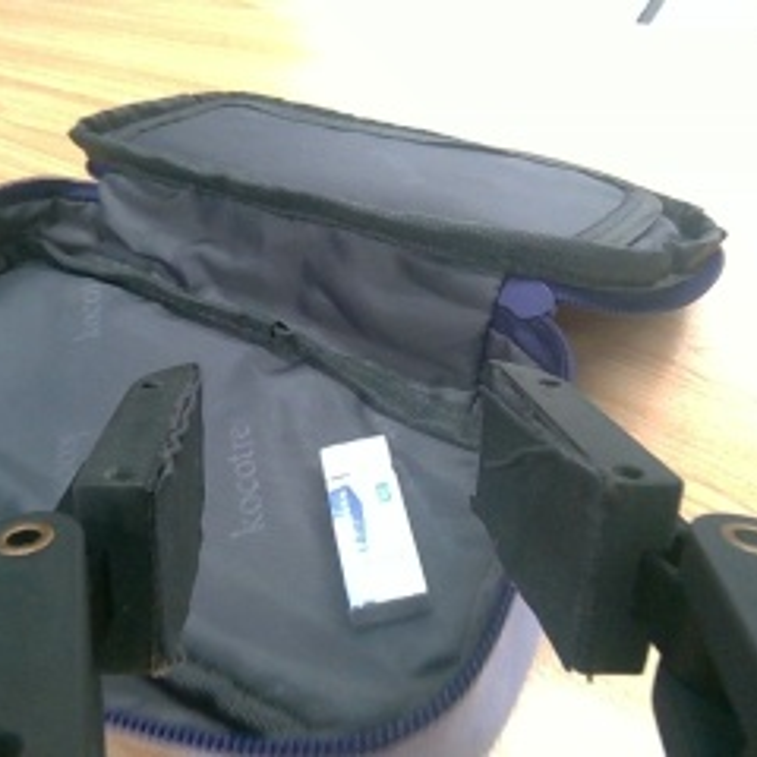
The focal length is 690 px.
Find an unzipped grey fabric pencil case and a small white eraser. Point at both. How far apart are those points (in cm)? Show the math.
Unzipped grey fabric pencil case: pixel (14, 392), depth ≈ 20.8 cm
Small white eraser: pixel (373, 531), depth ≈ 15.5 cm
Gap in the image plane ≈ 10.7 cm
Depth gap = 20.8 - 15.5 = 5.3 cm
Distance = √(gap in the image plane² + depth gap²) = √(10.7² + 5.3²) = 11.9 cm
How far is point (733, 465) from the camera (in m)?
0.18
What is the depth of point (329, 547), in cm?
16.6
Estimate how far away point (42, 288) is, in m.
0.24
